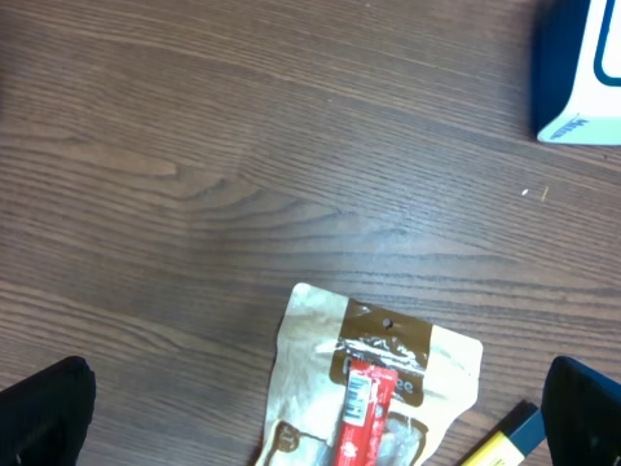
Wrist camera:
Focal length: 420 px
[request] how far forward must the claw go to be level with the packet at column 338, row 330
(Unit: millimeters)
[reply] About 181 millimetres.
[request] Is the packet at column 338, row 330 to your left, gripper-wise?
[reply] No.
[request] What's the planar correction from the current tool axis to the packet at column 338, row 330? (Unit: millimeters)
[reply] 19 millimetres to the right; 132 millimetres down.
